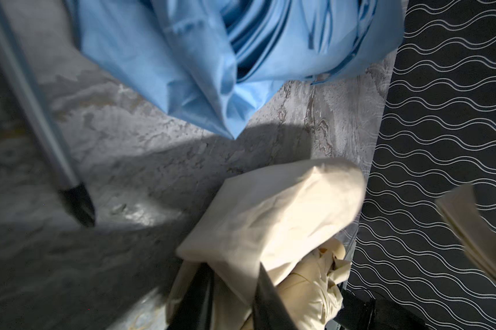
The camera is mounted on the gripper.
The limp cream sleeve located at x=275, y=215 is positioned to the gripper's right.
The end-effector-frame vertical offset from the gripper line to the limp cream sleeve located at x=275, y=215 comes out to 2.9 centimetres up.
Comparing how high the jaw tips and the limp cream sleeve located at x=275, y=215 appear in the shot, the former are lower.
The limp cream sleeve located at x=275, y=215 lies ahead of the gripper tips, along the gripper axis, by 0.6 centimetres.
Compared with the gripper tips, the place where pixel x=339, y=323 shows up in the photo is lower.
